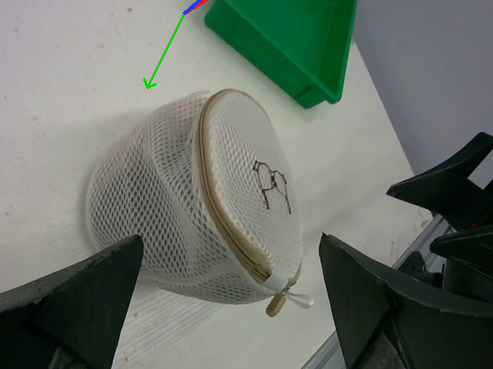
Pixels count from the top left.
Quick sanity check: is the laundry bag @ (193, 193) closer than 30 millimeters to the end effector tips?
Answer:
No
